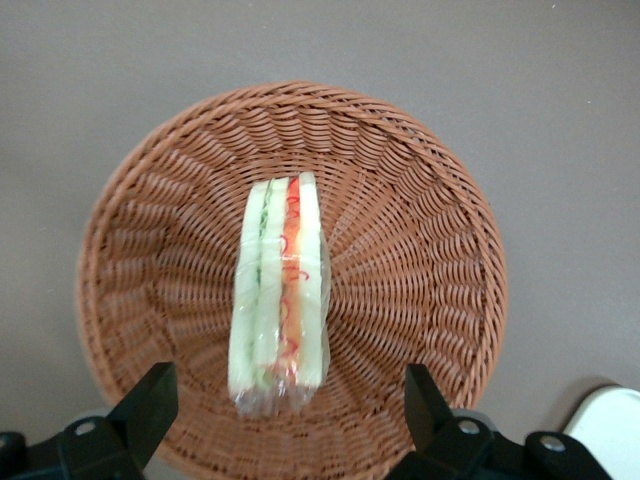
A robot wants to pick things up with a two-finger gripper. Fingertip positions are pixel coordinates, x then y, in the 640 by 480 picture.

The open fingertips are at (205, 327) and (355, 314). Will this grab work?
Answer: Yes

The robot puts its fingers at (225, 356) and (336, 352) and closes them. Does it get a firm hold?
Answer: Yes

